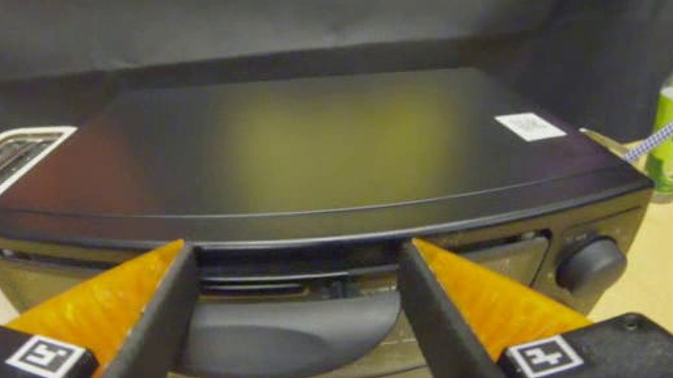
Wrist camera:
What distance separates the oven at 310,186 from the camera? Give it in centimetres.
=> 17.9 cm
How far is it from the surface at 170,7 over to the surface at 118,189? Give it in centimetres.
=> 38.1 cm
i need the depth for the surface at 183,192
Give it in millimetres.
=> 175 mm
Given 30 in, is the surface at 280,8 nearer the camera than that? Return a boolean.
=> True
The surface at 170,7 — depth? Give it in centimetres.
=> 44.7 cm
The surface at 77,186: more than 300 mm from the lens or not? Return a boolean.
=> False
